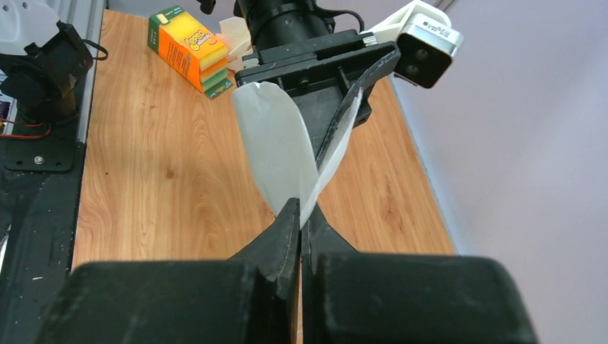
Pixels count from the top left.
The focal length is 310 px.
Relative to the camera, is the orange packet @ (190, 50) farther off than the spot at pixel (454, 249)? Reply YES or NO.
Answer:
NO
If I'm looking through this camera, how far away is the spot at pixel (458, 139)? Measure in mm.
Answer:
That's 722mm.
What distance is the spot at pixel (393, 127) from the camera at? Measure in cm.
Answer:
Looks like 80.2cm.
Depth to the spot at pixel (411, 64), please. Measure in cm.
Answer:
Looks like 23.1cm.
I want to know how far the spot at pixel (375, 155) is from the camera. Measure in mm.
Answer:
That's 719mm.
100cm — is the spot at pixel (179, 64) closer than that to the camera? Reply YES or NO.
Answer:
YES
